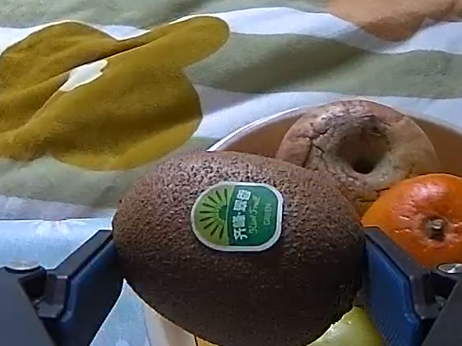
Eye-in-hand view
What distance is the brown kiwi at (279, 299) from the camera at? Close to 4.8 in.
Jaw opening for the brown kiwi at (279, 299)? Best guess: 2.3 in.
